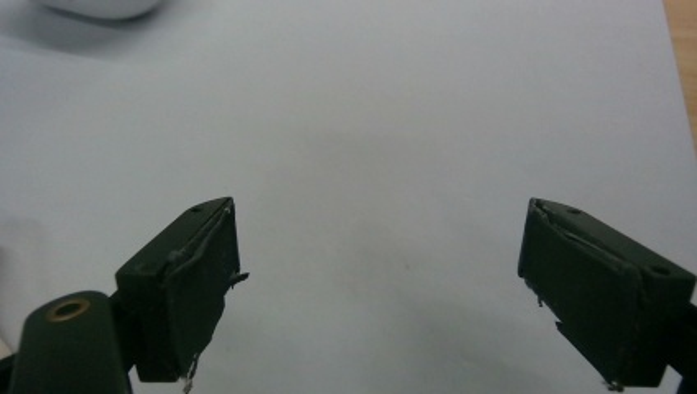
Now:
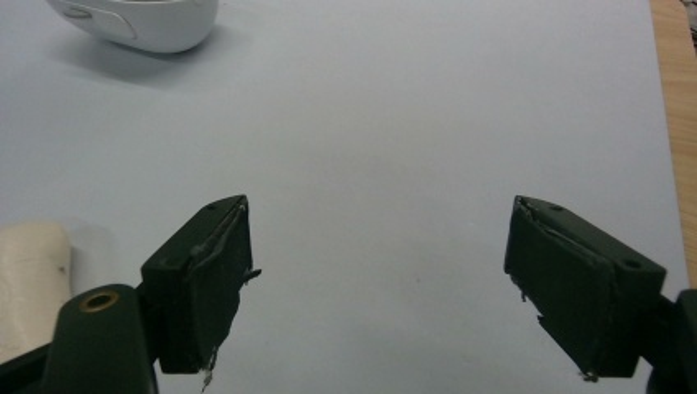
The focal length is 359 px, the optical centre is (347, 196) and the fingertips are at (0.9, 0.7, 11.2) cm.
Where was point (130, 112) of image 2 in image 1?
[72, 87]
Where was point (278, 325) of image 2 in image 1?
[256, 325]
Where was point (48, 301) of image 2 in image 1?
out of view
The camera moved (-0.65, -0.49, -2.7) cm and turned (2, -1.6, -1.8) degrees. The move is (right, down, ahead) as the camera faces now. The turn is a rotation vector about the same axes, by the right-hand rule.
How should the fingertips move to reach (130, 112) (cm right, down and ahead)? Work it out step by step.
In image 1: (72, 87)
Lens distortion: small
With the camera's turn undone = (72, 87) rotated by (-2, 1.6, 1.8) degrees = (93, 94)
Parallax in x = 93 − 130 = -37 px
Pixels from centre = 93 − 347 = -254 px
Depth = (focal length × move right − pixels from centre × move ahead) / parallax = (359 × (-0.65) − (-254) × (-2.7)) / (-37) = (-233.35 − 685.8) / (-37) = -919.15 / (-37) = 24.8 cm
Right of the camera ≈ -15.2 cm
Down from the camera ≈ -5.9 cm
From the fingertips = (right, down, depth) − fingertips = (-15.2, -5.9, 24.8) − (0.9, 0.7, 11.2) = (-16.1, -6.6, 13.6) cm
Between the fingers? no
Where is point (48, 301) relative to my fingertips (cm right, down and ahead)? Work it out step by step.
In image 1: out of view, so can't triangulate
Depth by eye ≈ 14.3 cm
Right of the camera ≈ -12.1 cm
Down from the camera ≈ 4.2 cm
From the fingertips = (right, down, depth) − fingertips = (-12.1, 4.2, 14.3) − (0.9, 0.7, 11.2) = (-13.0, 3.5, 3.1) cm
Between the fingers? no
